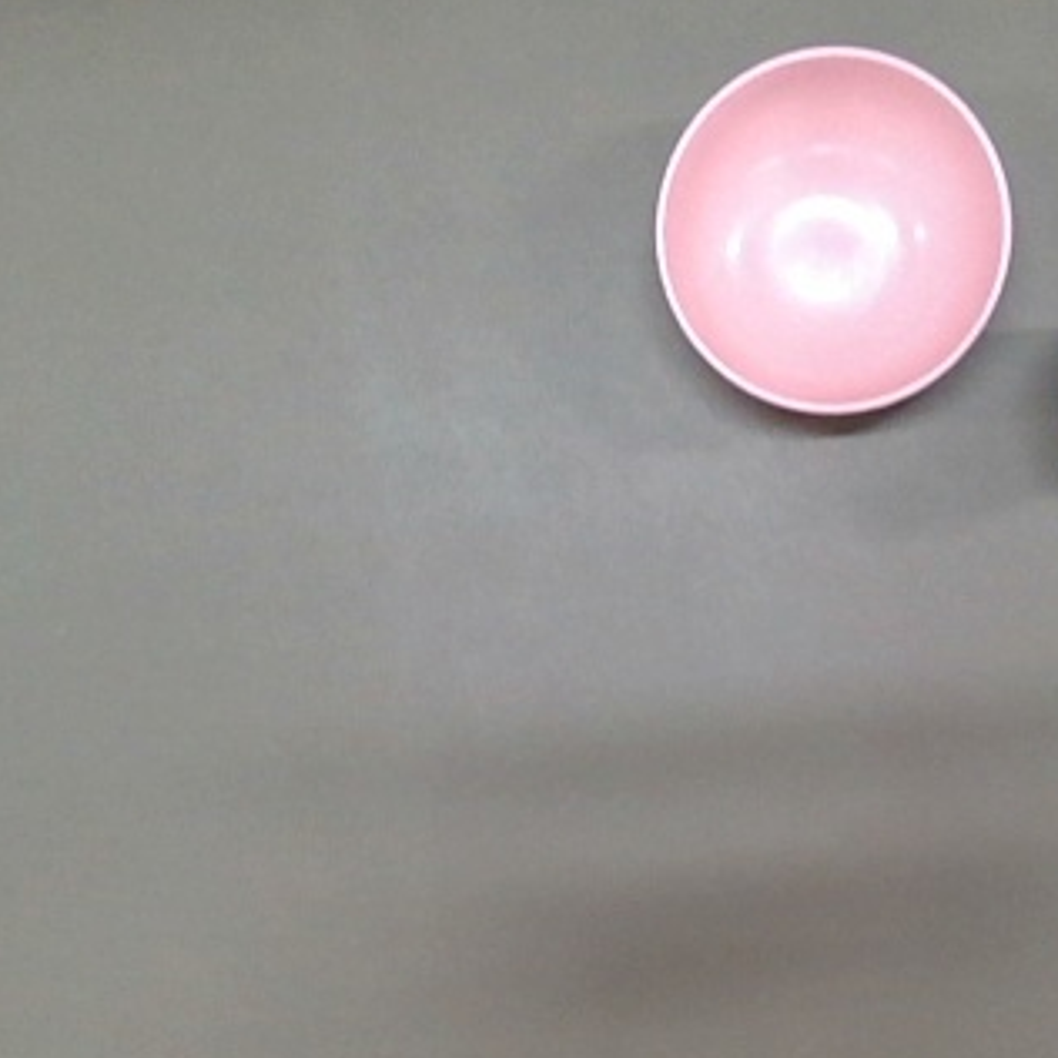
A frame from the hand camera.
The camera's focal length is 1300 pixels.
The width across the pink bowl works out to 13.5 cm.
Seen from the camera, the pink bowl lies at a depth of 52.9 cm.
